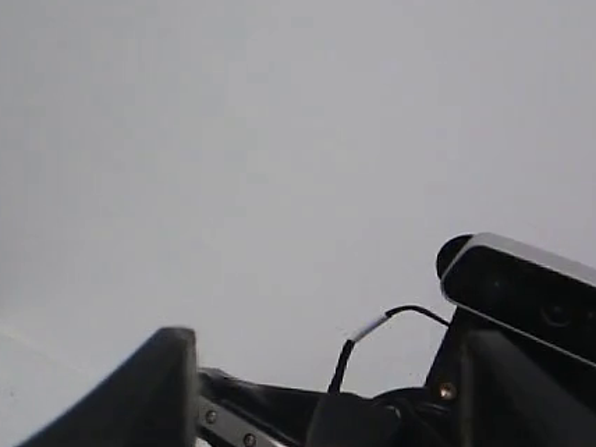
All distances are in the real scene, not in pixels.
Distance of the spot at pixel (302, 404) relative to the spot at pixel (254, 298)? Round it.
43 centimetres.
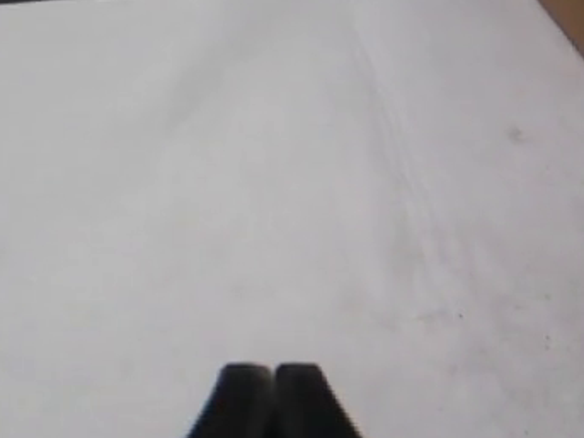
Distance of the spot at pixel (179, 304) relative to the spot at pixel (256, 380)? Round it.
20 centimetres.
